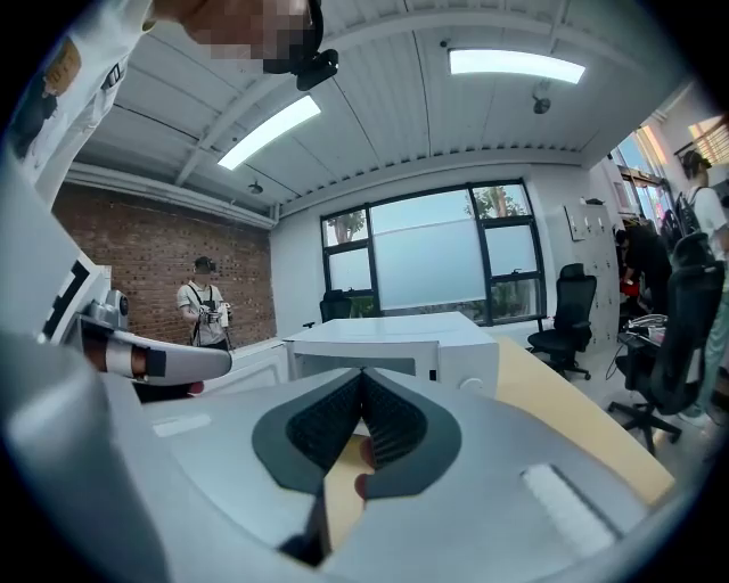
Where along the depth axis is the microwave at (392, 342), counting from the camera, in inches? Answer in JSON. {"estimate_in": 11.9}
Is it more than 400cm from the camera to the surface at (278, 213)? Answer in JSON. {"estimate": false}
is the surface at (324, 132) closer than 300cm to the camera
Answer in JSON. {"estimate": true}
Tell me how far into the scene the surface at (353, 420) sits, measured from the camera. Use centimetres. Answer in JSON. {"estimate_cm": 9.4}
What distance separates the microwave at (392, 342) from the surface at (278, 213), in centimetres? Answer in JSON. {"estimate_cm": 354.7}
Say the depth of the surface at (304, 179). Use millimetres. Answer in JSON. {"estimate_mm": 2347}
